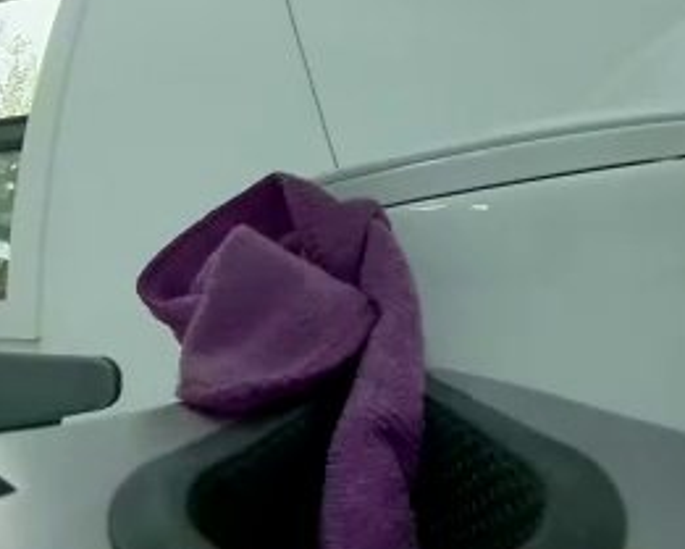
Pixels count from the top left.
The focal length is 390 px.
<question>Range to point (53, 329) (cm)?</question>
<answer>92.5 cm</answer>
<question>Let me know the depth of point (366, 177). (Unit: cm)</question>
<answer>14.6 cm</answer>
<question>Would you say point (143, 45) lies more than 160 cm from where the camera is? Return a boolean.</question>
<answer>false</answer>
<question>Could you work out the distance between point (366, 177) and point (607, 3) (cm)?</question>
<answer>99.9 cm</answer>
